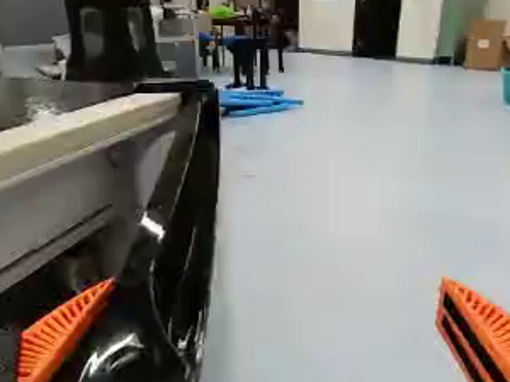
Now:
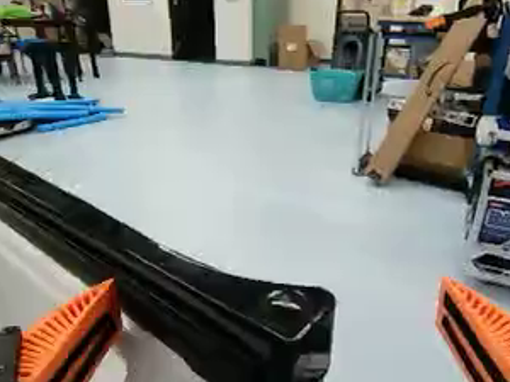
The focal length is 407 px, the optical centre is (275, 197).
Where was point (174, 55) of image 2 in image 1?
[354, 51]
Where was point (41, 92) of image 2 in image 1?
[236, 82]
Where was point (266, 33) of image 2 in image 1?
[455, 28]
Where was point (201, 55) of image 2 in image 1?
[382, 52]
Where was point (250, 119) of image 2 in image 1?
[428, 119]
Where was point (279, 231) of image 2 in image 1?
[450, 238]
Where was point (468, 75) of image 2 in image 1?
out of view
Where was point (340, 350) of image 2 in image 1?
out of view
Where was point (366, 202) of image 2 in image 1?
out of view
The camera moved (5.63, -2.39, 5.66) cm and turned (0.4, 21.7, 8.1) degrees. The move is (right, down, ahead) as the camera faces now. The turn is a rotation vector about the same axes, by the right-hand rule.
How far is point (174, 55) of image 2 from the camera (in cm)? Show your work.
In image 1: (354, 51)
Lens distortion: small
Corrected for the turn = (354, 51) rotated by (-0.4, -21.7, -8.1) degrees = (177, 54)
Shift in x = 177 - 174 = 3 px, too small to triangulate
Depth by eye ≈ 723.7 cm
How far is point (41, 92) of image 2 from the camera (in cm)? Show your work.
In image 1: (236, 82)
Lens distortion: small
Corrected for the turn = (236, 82) rotated by (-0.4, -21.7, -8.1) degrees = (48, 90)
Shift in x = 48 - 41 = 7 px, too small to triangulate
Depth by eye ≈ 388.2 cm
